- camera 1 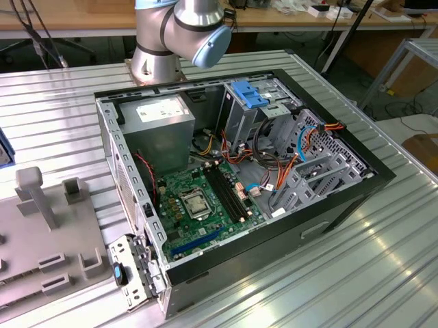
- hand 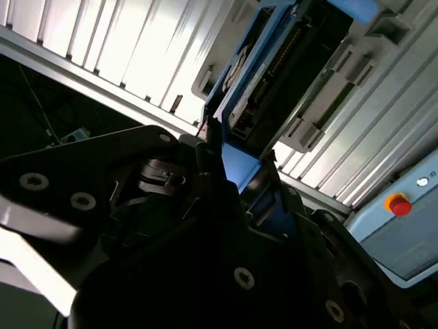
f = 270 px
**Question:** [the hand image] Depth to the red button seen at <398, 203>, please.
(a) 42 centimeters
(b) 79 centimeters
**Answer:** (a)

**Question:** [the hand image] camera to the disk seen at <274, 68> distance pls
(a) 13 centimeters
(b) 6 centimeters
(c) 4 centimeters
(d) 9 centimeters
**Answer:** (a)

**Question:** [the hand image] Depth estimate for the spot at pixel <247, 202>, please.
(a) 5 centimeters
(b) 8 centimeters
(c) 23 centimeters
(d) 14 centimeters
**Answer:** (d)

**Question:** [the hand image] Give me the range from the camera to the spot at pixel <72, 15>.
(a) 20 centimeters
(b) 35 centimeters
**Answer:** (b)

